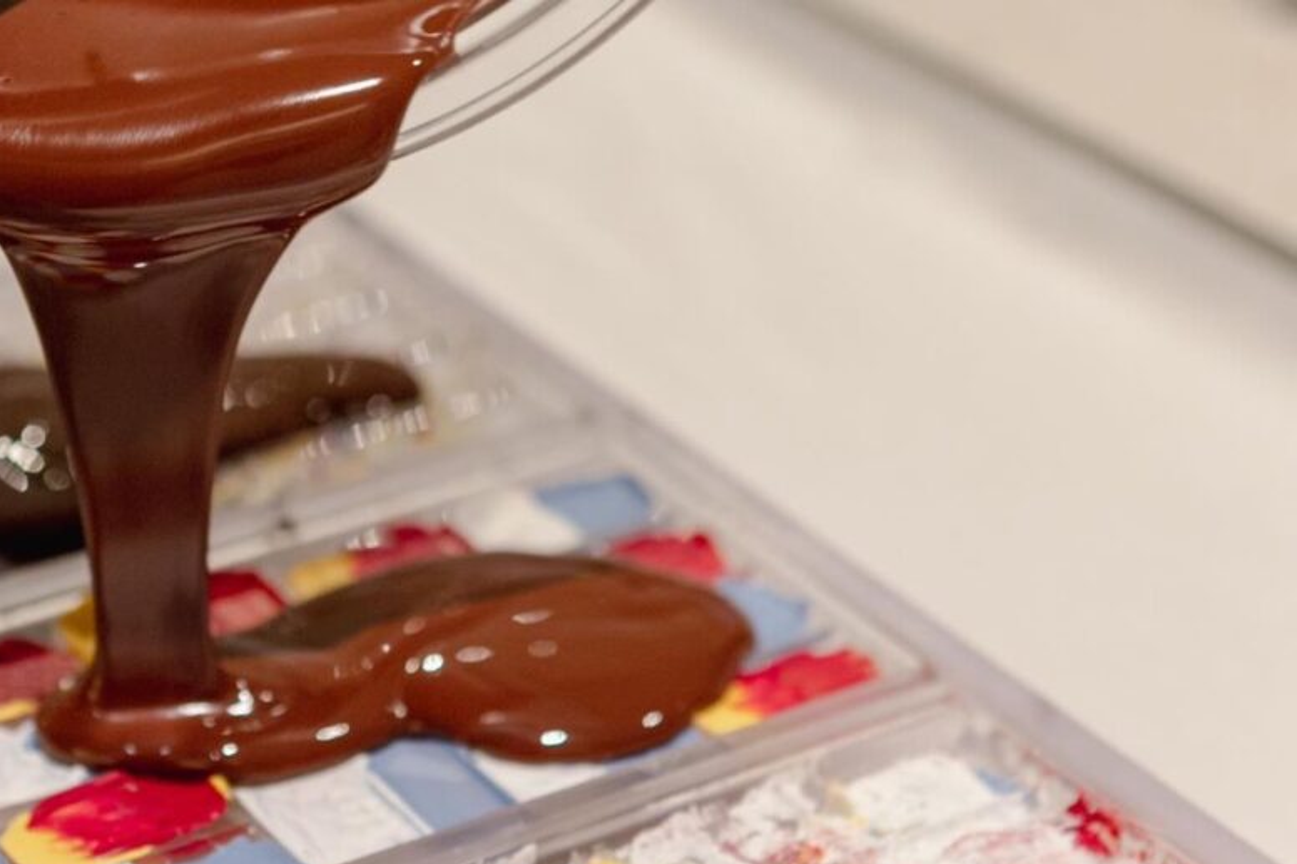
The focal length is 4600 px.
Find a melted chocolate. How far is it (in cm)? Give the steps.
Pixel: (438, 670)
Edges: (47, 727), (746, 625)
Size in pixels = √((746 − 47)² + (727 − 625)²) = 706 px
True size ≈ 8.9 cm
Depth = focal length × true size / size in pixels = 4600 × 8.9 / 706 = 58.0 cm
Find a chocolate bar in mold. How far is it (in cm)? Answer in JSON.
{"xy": [206, 823], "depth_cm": 56.2}
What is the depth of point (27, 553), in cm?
61.2
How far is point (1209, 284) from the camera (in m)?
0.679
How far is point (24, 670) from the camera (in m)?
0.591
